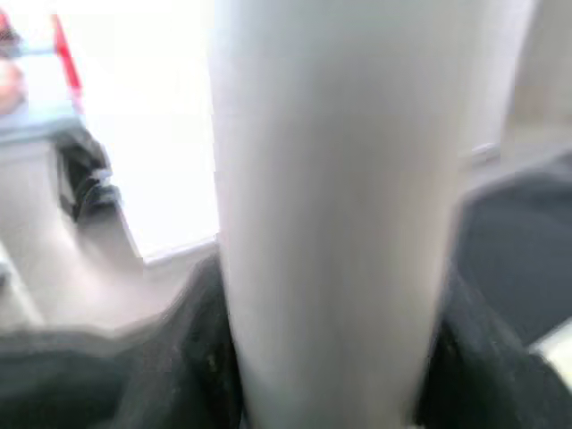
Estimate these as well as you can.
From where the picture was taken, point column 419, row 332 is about 2.2 inches away.
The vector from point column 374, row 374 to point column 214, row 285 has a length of 1.2 inches.
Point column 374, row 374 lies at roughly 2.2 inches from the camera.
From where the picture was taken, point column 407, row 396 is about 2.4 inches away.
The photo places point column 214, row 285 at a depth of 2.7 inches.
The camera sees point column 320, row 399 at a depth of 2.3 inches.
